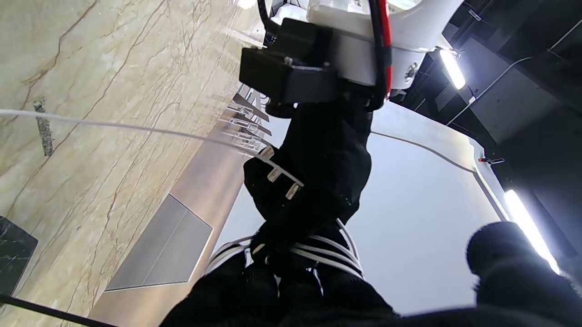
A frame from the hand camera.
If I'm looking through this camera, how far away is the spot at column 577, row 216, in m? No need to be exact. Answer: 1.85m
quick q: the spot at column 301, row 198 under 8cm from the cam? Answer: No
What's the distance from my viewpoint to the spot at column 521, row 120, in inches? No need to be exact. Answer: 99in
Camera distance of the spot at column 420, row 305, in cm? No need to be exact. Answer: 64cm
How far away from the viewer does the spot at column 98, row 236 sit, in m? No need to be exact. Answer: 0.32m
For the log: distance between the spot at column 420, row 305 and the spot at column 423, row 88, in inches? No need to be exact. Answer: 169in
